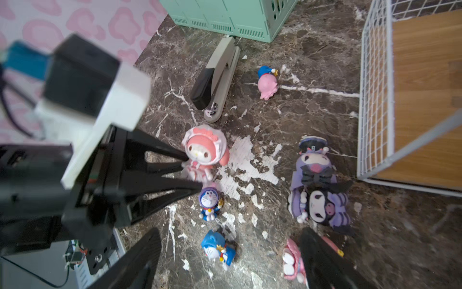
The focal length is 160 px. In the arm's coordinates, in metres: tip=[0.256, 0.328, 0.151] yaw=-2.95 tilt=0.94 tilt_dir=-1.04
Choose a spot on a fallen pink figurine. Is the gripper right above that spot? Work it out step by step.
Fallen pink figurine: pixel (290, 260)
Spot straight below the gripper: (274, 227)
Error right in the picture: about 0.018 m
Error up in the picture: about -0.027 m
Picture right, in the arm's axes = (cos(yaw), sin(yaw)) = (cos(-2.95), sin(-2.95)) = (-0.982, -0.190)
Picture up, in the arm's axes = (-sin(yaw), cos(yaw)) = (0.190, -0.982)
Move = error right * picture right + error up * picture up = 0.018 * (-0.982, -0.190) + (-0.027) * (0.190, -0.982) = (-0.023, 0.023) m
Target = tip + move = (0.256, 0.328) + (-0.023, 0.023) = (0.233, 0.351) m
Distance to move = sqrt((-0.023)^2 + 0.023^2) = 0.033 m
Lined up (within 0.02 m)? 0.033 >= 0.02, so no
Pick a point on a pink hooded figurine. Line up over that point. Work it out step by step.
Pink hooded figurine: pixel (205, 150)
Spot straight below the gripper: (274, 227)
Error right in the picture: about -0.046 m
Error up in the picture: about 0.071 m
Picture right, in the arm's axes = (cos(yaw), sin(yaw)) = (cos(-2.95), sin(-2.95)) = (-0.982, -0.190)
Picture up, in the arm's axes = (-sin(yaw), cos(yaw)) = (0.190, -0.982)
Move = error right * picture right + error up * picture up = -0.046 * (-0.982, -0.190) + 0.071 * (0.190, -0.982) = (0.059, -0.061) m
Target = tip + move = (0.256, 0.328) + (0.059, -0.061) = (0.315, 0.267) m
Distance to move = sqrt(0.059^2 + (-0.061)^2) = 0.085 m
Already lined up (within 0.02 m)? 0.085 >= 0.02, so no
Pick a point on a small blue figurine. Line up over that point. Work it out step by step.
Small blue figurine: pixel (217, 247)
Spot straight below the gripper: (274, 227)
Error right in the picture: about -0.068 m
Error up in the picture: about -0.021 m
Picture right, in the arm's axes = (cos(yaw), sin(yaw)) = (cos(-2.95), sin(-2.95)) = (-0.982, -0.190)
Picture up, in the arm's axes = (-sin(yaw), cos(yaw)) = (0.190, -0.982)
Move = error right * picture right + error up * picture up = -0.068 * (-0.982, -0.190) + (-0.021) * (0.190, -0.982) = (0.063, 0.034) m
Target = tip + move = (0.256, 0.328) + (0.063, 0.034) = (0.319, 0.362) m
Distance to move = sqrt(0.063^2 + 0.034^2) = 0.072 m
Already lined up (within 0.02 m)? 0.072 >= 0.02, so no
